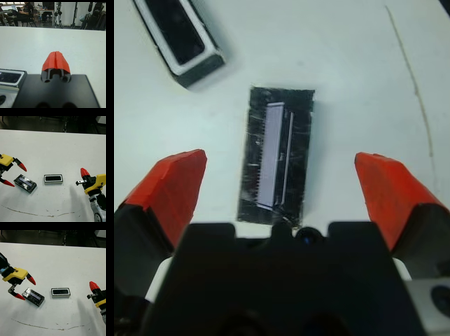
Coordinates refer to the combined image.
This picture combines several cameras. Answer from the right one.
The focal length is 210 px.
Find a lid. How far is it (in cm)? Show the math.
Position in the image: (277, 158)
Opposite edges: (269, 224), (282, 88)
Size in pixels = sqrt((282 - 269)**2 + (224 - 88)**2) = 137 px
True size ~ 11.4 cm
Distance from the camera = focal length * true size / size in pixels = 210 * 11.4 / 137 = 17.5 cm
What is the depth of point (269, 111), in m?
0.176
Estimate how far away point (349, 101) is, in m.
0.191
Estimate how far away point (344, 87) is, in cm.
19.1
